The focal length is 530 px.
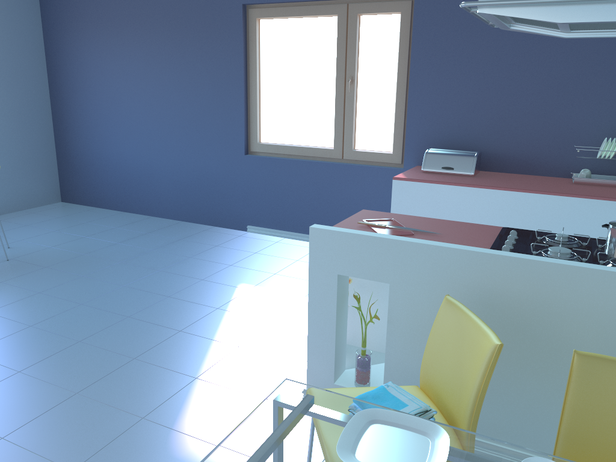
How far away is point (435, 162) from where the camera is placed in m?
3.75

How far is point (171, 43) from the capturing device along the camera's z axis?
16.0ft

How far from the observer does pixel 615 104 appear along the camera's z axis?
3.44 m

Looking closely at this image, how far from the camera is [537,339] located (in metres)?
1.83

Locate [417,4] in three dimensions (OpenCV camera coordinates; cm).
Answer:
(79, -163, 384)

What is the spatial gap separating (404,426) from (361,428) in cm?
10

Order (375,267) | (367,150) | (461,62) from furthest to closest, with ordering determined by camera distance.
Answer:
(367,150), (461,62), (375,267)

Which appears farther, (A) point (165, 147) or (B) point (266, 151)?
(A) point (165, 147)

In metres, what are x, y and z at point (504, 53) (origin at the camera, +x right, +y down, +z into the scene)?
(1.35, -1.22, 3.66)

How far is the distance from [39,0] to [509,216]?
5099mm

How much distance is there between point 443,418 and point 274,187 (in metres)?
3.32

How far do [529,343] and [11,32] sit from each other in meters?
5.56

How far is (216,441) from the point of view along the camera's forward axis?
2084 millimetres

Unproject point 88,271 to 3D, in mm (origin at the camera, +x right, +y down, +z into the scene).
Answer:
(-1598, 296, 3889)

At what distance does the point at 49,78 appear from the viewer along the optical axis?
224 inches

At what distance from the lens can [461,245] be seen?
1.91 m

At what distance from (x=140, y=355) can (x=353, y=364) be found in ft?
3.63

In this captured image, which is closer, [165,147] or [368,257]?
[368,257]

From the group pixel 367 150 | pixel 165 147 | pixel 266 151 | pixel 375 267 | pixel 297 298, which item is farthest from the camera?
pixel 165 147

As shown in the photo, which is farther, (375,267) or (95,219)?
(95,219)

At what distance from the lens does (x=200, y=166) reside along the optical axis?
16.6 feet

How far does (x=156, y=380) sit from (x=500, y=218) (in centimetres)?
223

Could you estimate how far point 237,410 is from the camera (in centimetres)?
228
